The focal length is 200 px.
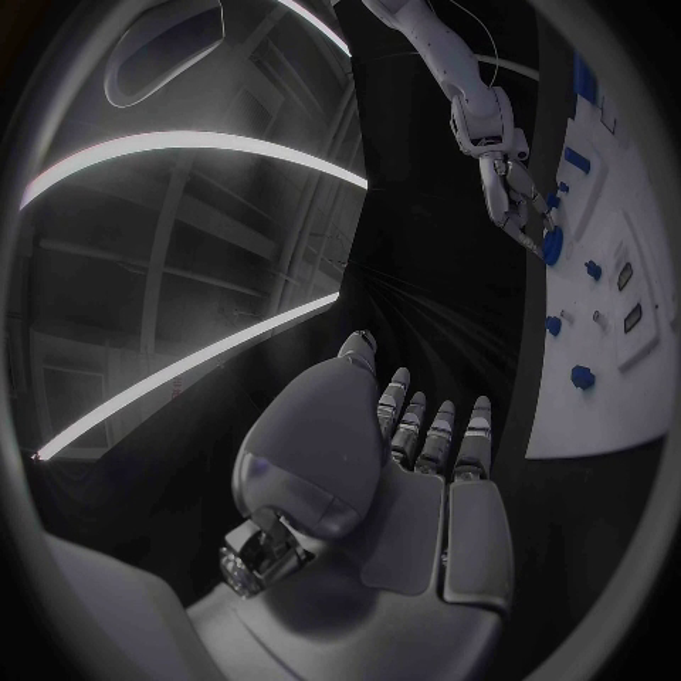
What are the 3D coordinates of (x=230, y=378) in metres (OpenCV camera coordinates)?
(-0.535, 0.140, 0.807)

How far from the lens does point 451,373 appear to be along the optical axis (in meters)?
0.826

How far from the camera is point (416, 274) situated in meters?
1.182

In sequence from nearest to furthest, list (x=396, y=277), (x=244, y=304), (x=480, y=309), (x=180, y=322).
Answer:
(x=480, y=309), (x=396, y=277), (x=180, y=322), (x=244, y=304)

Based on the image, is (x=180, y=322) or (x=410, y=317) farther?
(x=180, y=322)

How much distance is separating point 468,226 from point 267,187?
87.71 inches

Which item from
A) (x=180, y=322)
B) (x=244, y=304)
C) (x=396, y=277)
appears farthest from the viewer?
(x=244, y=304)

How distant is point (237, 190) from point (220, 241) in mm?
517

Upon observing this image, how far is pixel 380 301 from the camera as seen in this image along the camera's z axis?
1.241m

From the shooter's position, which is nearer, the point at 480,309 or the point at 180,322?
the point at 480,309

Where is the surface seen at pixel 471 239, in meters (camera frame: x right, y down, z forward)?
(0.792, -0.507, 0.962)

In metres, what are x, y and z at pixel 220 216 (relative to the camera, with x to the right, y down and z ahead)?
(-1.293, -1.050, 1.607)

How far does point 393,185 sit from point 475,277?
0.882 meters

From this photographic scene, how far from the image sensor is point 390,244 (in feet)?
4.286

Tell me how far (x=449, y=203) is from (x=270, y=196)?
2.049 m

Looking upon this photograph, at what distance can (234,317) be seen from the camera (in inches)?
87.09

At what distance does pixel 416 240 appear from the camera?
3.914 feet

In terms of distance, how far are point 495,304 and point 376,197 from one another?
1141 millimetres

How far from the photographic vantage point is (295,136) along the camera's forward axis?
2073mm

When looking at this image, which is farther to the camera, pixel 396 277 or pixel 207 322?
pixel 207 322

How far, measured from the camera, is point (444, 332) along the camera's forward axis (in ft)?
3.222

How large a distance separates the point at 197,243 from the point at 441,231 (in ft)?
7.493

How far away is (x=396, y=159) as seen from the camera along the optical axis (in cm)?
117.2
